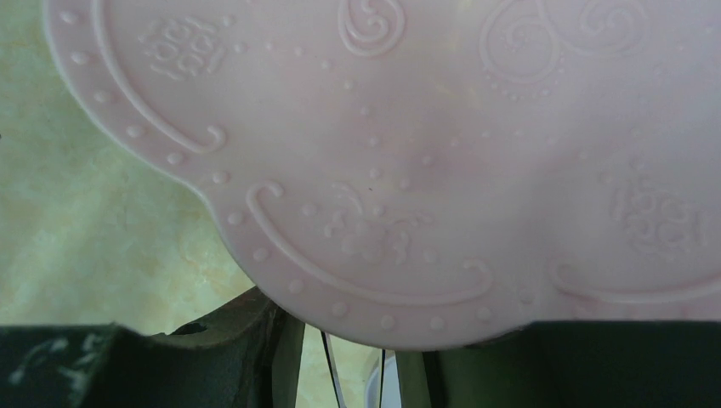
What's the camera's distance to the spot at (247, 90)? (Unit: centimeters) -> 7.3 centimeters
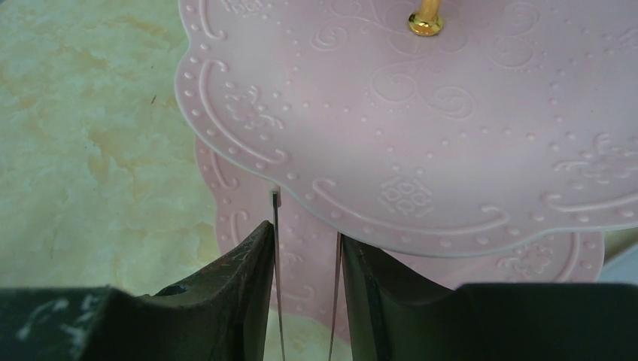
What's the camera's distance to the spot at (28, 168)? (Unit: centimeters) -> 23.9 centimeters
